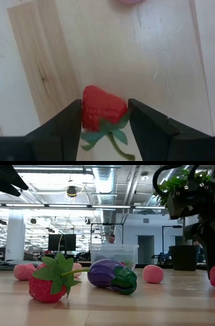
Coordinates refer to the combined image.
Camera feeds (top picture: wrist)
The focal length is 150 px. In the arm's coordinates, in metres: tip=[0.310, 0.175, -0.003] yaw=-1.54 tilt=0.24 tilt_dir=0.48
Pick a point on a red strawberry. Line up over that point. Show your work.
Red strawberry: pixel (102, 109)
Spot straight below the gripper: (105, 104)
Error right in the image ≈ -0.002 m
Error up in the image ≈ 0.000 m
Image right, in the arm's axes = (cos(yaw), sin(yaw)) = (cos(-1.54), sin(-1.54)) = (0.031, -1.000)
Image up, in the arm's axes = (-sin(yaw), cos(yaw)) = (1.000, 0.031)
Move = error right · image right + error up · image up = -0.002 · (0.031, -1.000) + 0.000 · (1.000, 0.031) = (0.000, 0.002) m
Goal = tip + move = (0.310, 0.175) + (0.000, 0.002) = (0.310, 0.177) m
Length of the move = √(0.000² + 0.002²) = 0.002 m
Lined up before the move (within 0.02 m)? 0.002 < 0.02, so yes
